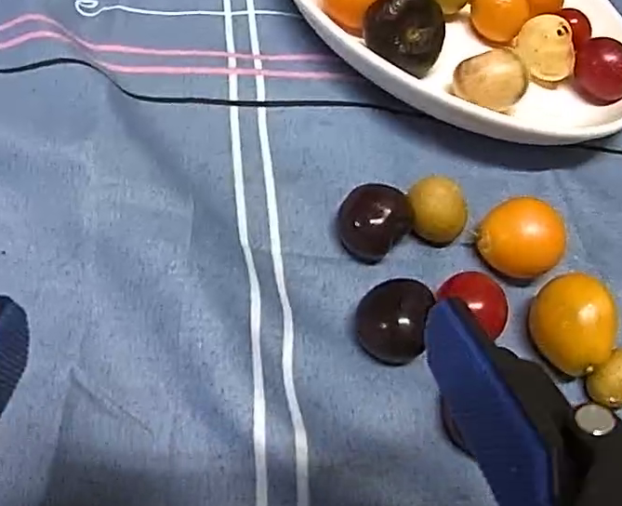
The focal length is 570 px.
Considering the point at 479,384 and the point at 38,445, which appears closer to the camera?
the point at 479,384

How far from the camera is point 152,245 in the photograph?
0.205m

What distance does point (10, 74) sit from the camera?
23.2cm

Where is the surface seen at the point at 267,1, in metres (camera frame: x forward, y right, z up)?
(0.309, -0.023, 0.145)

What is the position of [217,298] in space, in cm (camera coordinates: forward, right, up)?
(20.3, -3.3, -1.6)

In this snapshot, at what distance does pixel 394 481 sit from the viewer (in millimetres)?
187

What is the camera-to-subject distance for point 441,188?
23.8 cm

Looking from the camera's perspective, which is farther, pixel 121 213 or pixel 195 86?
pixel 195 86

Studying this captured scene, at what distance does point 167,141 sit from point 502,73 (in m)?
0.165

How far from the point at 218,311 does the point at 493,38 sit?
0.240m

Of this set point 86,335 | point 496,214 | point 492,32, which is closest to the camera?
point 86,335

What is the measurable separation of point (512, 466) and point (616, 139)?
0.295 m

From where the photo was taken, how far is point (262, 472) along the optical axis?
180mm

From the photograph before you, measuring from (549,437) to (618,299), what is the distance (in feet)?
0.670

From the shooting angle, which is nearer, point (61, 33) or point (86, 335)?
point (86, 335)

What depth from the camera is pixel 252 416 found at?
18.8 cm

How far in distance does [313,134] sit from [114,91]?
9.5 centimetres

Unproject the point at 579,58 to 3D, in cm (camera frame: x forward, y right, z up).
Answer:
(30.6, 16.7, 10.9)

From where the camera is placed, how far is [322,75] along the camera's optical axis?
283 millimetres

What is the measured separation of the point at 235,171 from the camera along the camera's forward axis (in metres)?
0.246

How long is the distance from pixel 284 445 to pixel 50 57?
0.202 metres

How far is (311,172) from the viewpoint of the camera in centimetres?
25.4

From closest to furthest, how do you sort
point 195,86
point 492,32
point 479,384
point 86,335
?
point 479,384, point 86,335, point 195,86, point 492,32
